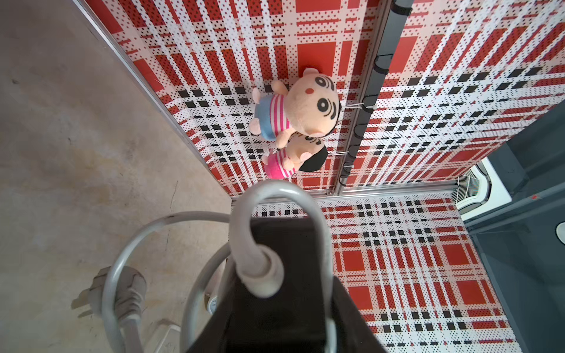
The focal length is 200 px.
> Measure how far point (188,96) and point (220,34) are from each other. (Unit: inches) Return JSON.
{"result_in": 6.9}
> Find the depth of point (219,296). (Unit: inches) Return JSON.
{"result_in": 3.2}
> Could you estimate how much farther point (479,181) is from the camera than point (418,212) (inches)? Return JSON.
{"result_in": 47.8}
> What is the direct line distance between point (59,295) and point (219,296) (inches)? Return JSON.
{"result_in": 11.5}
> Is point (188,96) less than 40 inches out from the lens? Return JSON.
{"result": true}
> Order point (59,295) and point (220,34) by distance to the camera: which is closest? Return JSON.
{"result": "point (59,295)"}
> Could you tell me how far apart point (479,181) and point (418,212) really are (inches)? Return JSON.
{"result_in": 74.4}
